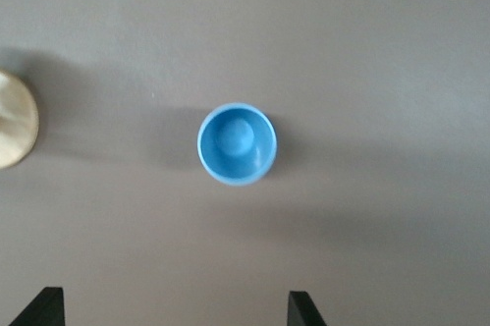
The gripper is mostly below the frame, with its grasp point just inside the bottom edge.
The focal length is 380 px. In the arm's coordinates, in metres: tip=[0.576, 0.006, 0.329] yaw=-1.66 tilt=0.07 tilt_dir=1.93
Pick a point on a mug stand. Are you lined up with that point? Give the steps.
Mug stand: pixel (3, 136)
Going straight down, the gripper lands at: (208, 186)
Gap right in the picture ≈ -0.260 m
Gap up in the picture ≈ 0.068 m
Picture right, in the arm's axes = (cos(yaw), sin(yaw)) = (cos(-1.66), sin(-1.66)) = (-0.089, -0.996)
Picture up, in the arm's axes = (-sin(yaw), cos(yaw)) = (0.996, -0.089)
Move = gap right · picture right + gap up · picture up = -0.260 · (-0.089, -0.996) + 0.068 · (0.996, -0.089) = (0.091, 0.253) m
Target = tip + move = (0.576, 0.006) + (0.091, 0.253) = (0.667, 0.259) m
Length of the move = √(0.091² + 0.253²) = 0.269 m
Lined up (within 0.02 m)? 0.269 ≥ 0.02, so no
